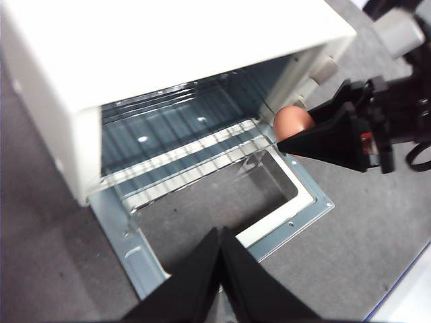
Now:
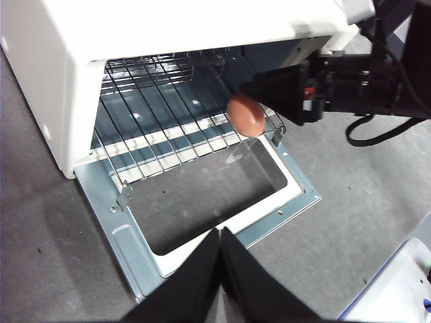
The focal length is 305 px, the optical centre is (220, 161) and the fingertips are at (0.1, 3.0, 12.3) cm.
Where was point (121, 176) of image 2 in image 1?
[132, 200]
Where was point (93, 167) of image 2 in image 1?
[105, 194]
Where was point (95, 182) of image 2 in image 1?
[108, 208]
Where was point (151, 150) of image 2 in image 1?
[160, 172]
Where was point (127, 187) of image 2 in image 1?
[136, 212]
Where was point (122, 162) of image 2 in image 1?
[132, 186]
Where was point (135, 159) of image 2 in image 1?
[144, 182]
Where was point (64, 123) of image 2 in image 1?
[71, 159]
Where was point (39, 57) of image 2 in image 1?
[43, 102]
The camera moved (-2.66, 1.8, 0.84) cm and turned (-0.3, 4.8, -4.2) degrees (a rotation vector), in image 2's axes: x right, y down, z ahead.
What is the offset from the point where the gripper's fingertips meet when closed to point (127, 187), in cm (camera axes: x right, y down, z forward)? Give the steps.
Match in image 1: (136, 212)
Lens distortion: small
Without the rotation = (136, 212) rotated by (0.3, -4.8, 4.2) degrees = (104, 204)
Disparity in x = 104 - 127 = -23 px
Pixels from centre = 104 - 220 = -116 px
Depth = (focal length * move right - pixels from centre * move ahead) / disparity = (305 * (-2.66) - (-116) * 0.84) / (-23) = (-811.3 - (-97.44)) / (-23) = -713.86 / (-23) = 31.0 cm
Right of the camera = (x - centre x) * depth / focal length = (127 - 220) * 31.0 / 305 = -9.5 cm
Down from the camera = (y - centre y) * depth / focal length = (187 - 161) * 31.0 / 305 = 2.6 cm
From the fingertips = (right, down, depth) - fingertips = (-9.5, 2.6, 31.0) - (0.1, 3.0, 12.3) = (-9.6, -0.4, 18.7) cm
Would closing now pinch that exact spot? no
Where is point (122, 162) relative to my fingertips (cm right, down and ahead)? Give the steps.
Match in image 1: (132, 186)
Lens distortion: small
Without the rotation = (132, 186) rotated by (0.3, -4.8, 4.2) degrees = (102, 177)
Disparity in x = 102 - 122 = -20 px
Pixels from centre = 102 - 220 = -118 px
Depth = (focal length * move right - pixels from centre * move ahead) / disparity = (305 * (-2.66) - (-118) * 0.84) / (-20) = (-811.3 - (-99.12)) / (-20) = -712.18 / (-20) = 35.6 cm
Right of the camera = (x - centre x) * depth / focal length = (122 - 220) * 35.6 / 305 = -11.4 cm
Down from the camera = (y - centre y) * depth / focal length = (162 - 161) * 35.6 / 305 = 0.1 cm
From the fingertips = (right, down, depth) - fingertips = (-11.4, 0.1, 35.6) - (0.1, 3.0, 12.3) = (-11.5, -2.9, 23.3) cm
Would closing now pinch that exact spot? no
